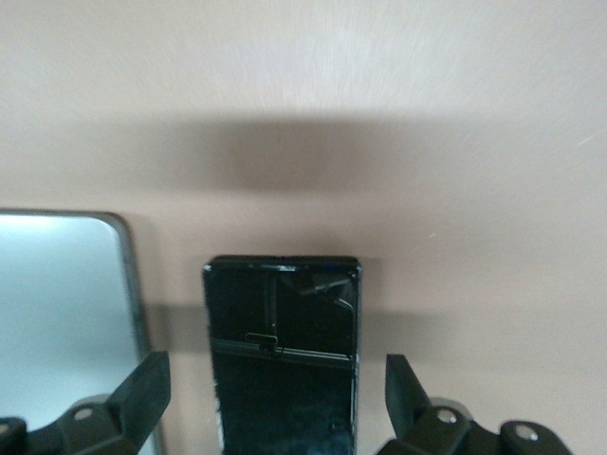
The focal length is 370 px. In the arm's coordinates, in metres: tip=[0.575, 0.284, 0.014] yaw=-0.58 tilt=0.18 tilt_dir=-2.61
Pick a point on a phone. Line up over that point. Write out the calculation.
Phone: at (284, 354)
Spot straight below the gripper: (283, 352)
Gap right in the image: about 0.001 m
Gap up in the image: about -0.001 m
Image right, in the arm's axes = (cos(yaw), sin(yaw)) = (cos(-0.58), sin(-0.58)) = (0.836, -0.548)
Image up, in the arm's axes = (-sin(yaw), cos(yaw)) = (0.548, 0.836)
Move = gap right * image right + gap up * image up = 0.001 * (0.836, -0.548) + (-0.001) * (0.548, 0.836) = (0.000, -0.001) m
New position = tip + move = (0.575, 0.284) + (0.000, -0.001) = (0.575, 0.283) m
Length of the move = sqrt(0.000^2 + (-0.001)^2) = 0.001 m
Already lined up (within 0.02 m)? 0.001 < 0.02, so yes
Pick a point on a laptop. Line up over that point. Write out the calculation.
Laptop: at (62, 313)
Spot straight below the gripper: (283, 352)
Gap right in the image: about -0.106 m
Gap up in the image: about 0.017 m
Image right, in the arm's axes = (cos(yaw), sin(yaw)) = (cos(-0.58), sin(-0.58)) = (0.836, -0.548)
Image up, in the arm's axes = (-sin(yaw), cos(yaw)) = (0.548, 0.836)
Move = gap right * image right + gap up * image up = -0.106 * (0.836, -0.548) + 0.017 * (0.548, 0.836) = (-0.079, 0.072) m
New position = tip + move = (0.575, 0.284) + (-0.079, 0.072) = (0.496, 0.356) m
Length of the move = sqrt((-0.079)^2 + 0.072^2) = 0.107 m
Already lined up (within 0.02 m)? 0.107 >= 0.02, so no
